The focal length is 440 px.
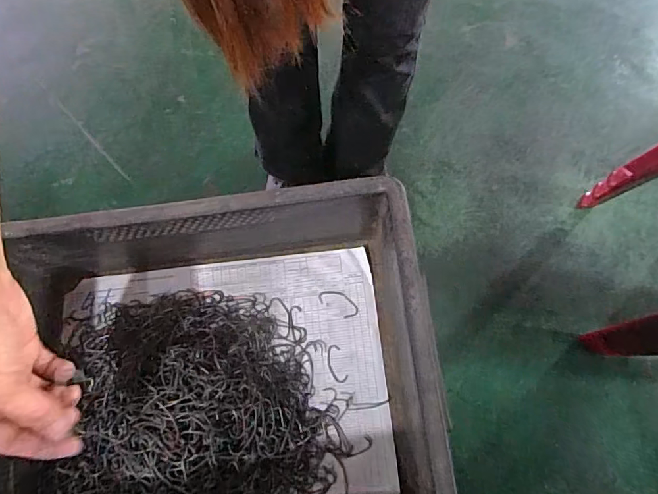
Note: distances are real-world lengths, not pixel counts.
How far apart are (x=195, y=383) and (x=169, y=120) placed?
79.7 centimetres

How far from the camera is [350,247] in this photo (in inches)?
16.33

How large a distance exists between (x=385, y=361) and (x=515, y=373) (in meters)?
0.586

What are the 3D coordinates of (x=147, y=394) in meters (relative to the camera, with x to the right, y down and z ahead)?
(-0.149, 0.121, 0.360)

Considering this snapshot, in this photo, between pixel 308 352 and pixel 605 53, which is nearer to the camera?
pixel 308 352

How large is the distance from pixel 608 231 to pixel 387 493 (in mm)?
822

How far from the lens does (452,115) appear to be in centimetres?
100.4

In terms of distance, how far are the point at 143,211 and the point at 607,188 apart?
2.832 feet

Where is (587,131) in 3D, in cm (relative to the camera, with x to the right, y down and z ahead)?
(57.6, -25.8, 97.4)

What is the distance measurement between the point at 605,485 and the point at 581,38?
0.976 meters

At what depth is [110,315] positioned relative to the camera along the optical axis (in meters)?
0.410

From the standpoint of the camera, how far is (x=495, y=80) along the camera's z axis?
102.9 centimetres

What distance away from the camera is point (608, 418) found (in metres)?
0.838

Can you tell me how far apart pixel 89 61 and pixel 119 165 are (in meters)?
0.312

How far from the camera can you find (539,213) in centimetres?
93.0

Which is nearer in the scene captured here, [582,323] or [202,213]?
[202,213]

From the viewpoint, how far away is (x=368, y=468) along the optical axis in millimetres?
368

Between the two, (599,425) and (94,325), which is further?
(599,425)

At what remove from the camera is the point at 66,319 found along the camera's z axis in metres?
0.413

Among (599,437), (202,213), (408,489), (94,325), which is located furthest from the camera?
(599,437)

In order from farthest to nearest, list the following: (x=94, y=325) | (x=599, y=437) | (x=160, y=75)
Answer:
(x=160, y=75)
(x=599, y=437)
(x=94, y=325)

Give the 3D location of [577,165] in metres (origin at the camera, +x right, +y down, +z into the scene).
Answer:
(0.539, -0.177, 0.951)

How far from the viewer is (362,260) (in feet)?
1.340
